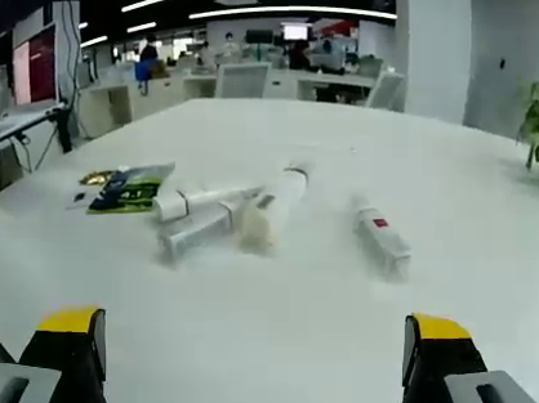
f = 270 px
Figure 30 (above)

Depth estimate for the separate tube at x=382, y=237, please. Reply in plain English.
About 0.261 metres from the camera.
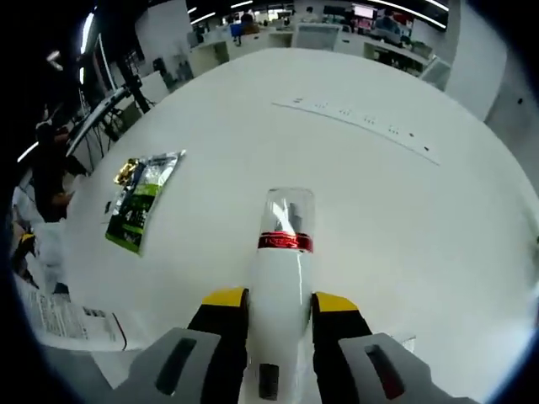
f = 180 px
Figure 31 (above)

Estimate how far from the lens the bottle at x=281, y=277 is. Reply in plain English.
Around 0.097 metres.
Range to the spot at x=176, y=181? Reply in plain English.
It's 0.206 metres away.
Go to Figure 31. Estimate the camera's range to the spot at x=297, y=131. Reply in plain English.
Approximately 0.226 metres.
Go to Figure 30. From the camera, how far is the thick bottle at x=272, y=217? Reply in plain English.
The depth is 0.282 metres.
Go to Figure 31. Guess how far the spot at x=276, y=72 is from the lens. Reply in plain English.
Estimated at 0.374 metres.
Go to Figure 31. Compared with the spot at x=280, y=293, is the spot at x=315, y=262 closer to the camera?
No.
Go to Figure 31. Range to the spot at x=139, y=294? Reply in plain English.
It's 0.137 metres away.
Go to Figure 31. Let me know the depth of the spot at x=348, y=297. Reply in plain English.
The spot at x=348, y=297 sits about 0.127 metres away.
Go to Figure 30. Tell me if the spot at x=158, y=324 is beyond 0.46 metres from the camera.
No.
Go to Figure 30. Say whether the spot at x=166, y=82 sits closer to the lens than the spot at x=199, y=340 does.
No.
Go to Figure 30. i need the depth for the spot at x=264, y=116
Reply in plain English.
Roughly 0.845 metres from the viewpoint.
